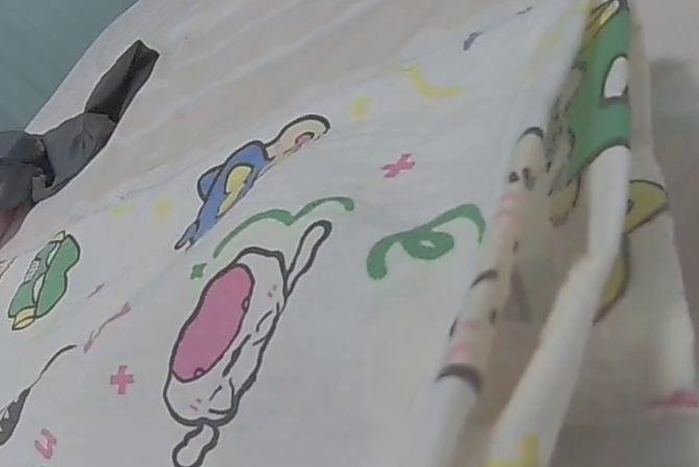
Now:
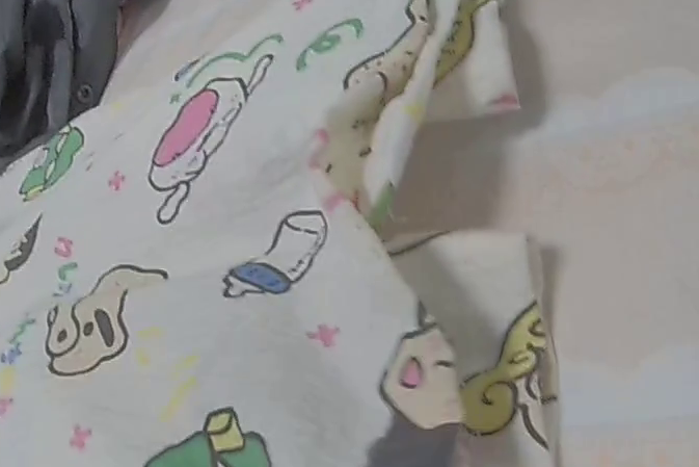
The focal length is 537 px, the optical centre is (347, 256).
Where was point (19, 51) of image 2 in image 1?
out of view
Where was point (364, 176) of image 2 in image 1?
moved
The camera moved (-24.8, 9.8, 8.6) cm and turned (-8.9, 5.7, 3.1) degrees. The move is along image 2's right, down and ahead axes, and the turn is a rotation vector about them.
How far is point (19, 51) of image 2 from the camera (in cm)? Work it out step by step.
Same point in image 1: out of view, so can't triangulate
Depth by eye ≈ 30.7 cm
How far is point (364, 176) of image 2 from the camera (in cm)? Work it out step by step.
Same point in image 1: it moved, so can't triangulate
Depth by eye ≈ 11.3 cm
